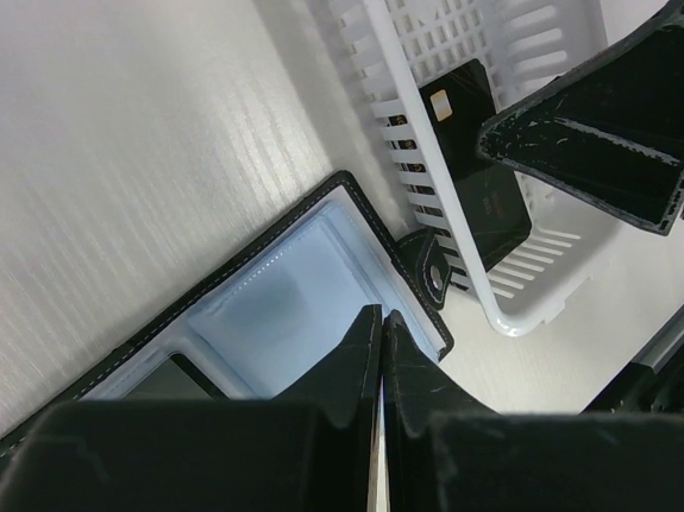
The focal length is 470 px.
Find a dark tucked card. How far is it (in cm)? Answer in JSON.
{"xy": [457, 100], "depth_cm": 19.7}
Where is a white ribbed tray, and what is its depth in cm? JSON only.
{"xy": [412, 29], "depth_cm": 19.1}
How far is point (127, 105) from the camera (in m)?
0.145
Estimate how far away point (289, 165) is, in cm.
17.5
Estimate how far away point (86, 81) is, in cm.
13.8
